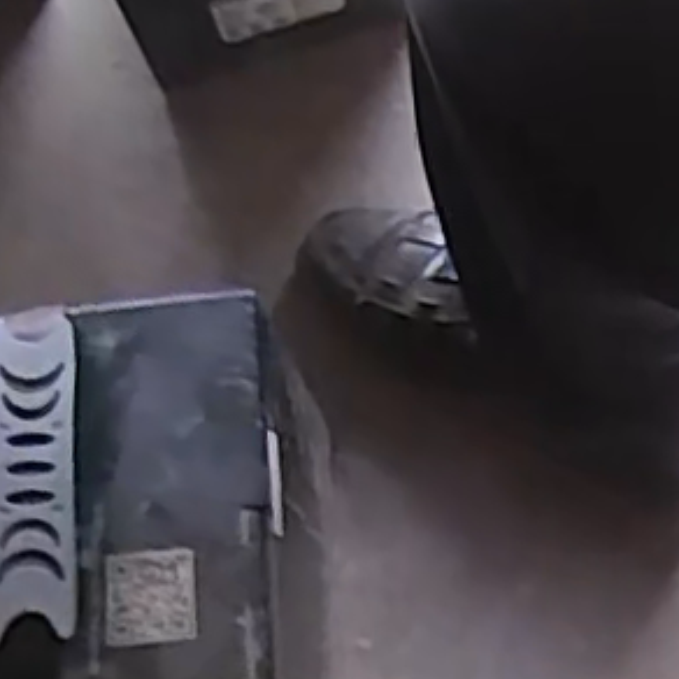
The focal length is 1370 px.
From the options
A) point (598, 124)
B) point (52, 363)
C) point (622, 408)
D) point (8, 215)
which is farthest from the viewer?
point (8, 215)

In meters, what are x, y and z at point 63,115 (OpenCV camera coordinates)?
(-0.172, -0.140, 0.860)

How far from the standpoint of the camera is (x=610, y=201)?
1.383ft

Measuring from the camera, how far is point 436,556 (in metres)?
0.769

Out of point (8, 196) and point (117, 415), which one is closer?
point (117, 415)

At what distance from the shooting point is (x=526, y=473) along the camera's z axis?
766 mm

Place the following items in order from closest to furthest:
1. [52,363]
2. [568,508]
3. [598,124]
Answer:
[598,124] → [52,363] → [568,508]

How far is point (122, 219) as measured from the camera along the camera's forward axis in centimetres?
83.8

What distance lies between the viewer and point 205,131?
845mm

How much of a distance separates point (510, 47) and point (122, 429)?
0.781 feet

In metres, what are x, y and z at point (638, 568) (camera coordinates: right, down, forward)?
(0.164, 0.126, 0.752)

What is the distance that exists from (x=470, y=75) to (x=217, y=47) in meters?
0.451

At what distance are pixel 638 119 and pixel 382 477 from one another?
0.409m

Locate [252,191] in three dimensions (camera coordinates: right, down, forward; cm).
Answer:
(-5.4, -9.2, 85.0)

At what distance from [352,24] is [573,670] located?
0.395 m

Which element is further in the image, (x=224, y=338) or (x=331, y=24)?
(x=331, y=24)

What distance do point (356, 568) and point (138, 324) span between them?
0.267 metres

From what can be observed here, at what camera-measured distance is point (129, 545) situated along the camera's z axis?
1.742 ft

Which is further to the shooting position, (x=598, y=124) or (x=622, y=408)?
(x=622, y=408)

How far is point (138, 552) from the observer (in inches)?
20.83

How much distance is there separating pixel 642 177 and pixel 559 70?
0.152 ft

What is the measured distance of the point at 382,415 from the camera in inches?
30.58

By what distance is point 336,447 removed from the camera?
784 mm
